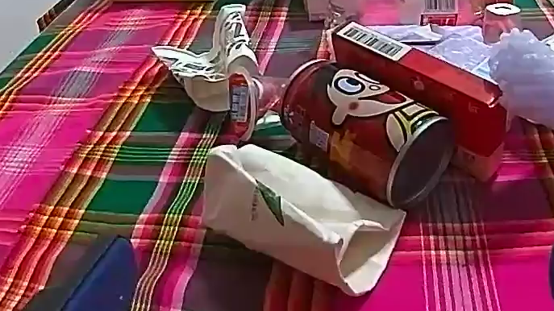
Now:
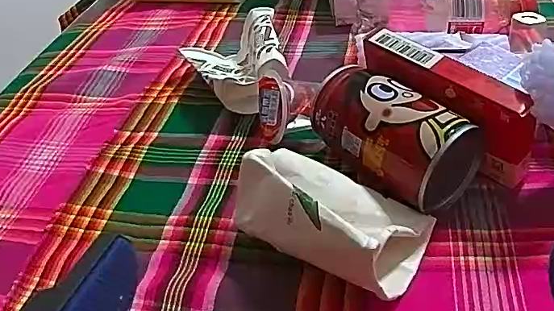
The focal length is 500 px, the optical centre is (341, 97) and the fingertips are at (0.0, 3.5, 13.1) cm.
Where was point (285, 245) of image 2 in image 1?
[252, 241]
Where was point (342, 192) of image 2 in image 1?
[309, 188]
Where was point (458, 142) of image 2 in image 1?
[425, 134]
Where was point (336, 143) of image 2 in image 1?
[305, 138]
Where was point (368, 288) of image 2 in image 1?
[335, 283]
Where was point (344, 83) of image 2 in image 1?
[312, 77]
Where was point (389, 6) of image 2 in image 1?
[363, 1]
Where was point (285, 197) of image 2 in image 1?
[249, 193]
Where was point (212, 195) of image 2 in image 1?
[182, 193]
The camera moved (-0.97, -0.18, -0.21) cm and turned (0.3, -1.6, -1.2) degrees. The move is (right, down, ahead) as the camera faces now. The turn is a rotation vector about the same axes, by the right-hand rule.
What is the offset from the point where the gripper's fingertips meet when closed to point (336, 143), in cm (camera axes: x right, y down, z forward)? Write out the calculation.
Match in image 1: (305, 138)
Lens distortion: small
Without the rotation = (305, 138) rotated by (-0.3, 1.6, 1.2) degrees = (318, 140)
Parallax in x = 318 − 336 = -18 px
Pixels from centre = 318 − 341 = -23 px
Depth = (focal length × move right − pixels from centre × move ahead) / parallax = (500 × (-0.97) − (-23) × (-0.21)) / (-18) = (-485 − 4.83) / (-18) = -489.83 / (-18) = 27.2 cm
Right of the camera = (x − centre x) × depth / focal length = (336 − 341) × 27.2 / 500 = -0.3 cm
Down from the camera = (y − centre y) × depth / focal length = (143 − 97) × 27.2 / 500 = 2.5 cm
Offset = (right, down, depth) − fingertips = (-0.3, 2.5, 27.2) − (0.0, 3.5, 13.1) = (-0.3, -1.0, 14.1) cm
Would the fingertips close on that exact spot? no
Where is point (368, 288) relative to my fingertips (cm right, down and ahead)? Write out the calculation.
Match in image 1: (335, 283)
Lens distortion: too large to triangulate
Depth ≈ 19.1 cm
Right of the camera ≈ 1.1 cm
Down from the camera ≈ 7.7 cm
Offset = (right, down, depth) − fingertips = (1.1, 7.7, 19.1) − (0.0, 3.5, 13.1) = (1.1, 4.2, 6.0) cm
Would the fingertips close on that exact spot? no
